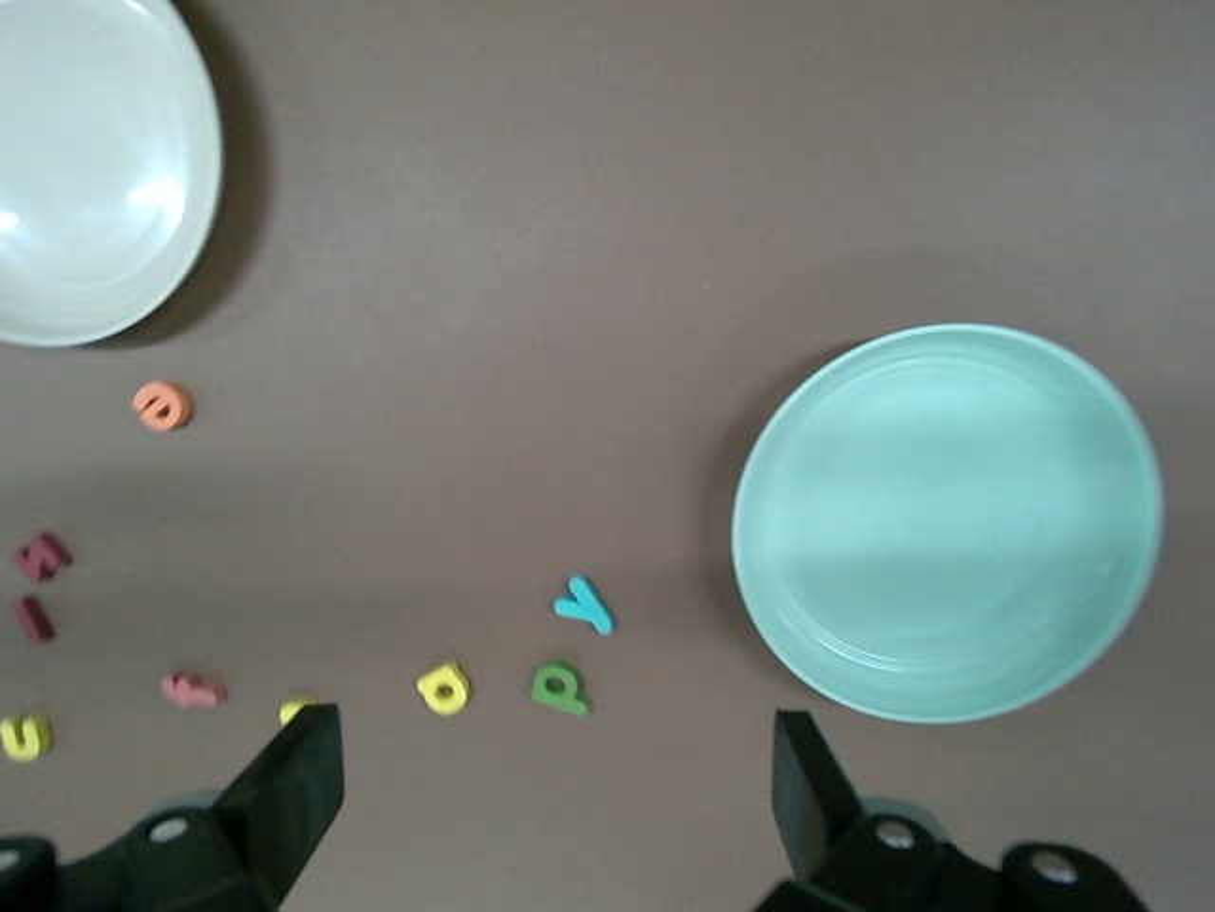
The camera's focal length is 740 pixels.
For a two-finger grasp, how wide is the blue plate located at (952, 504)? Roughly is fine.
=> 199 mm.
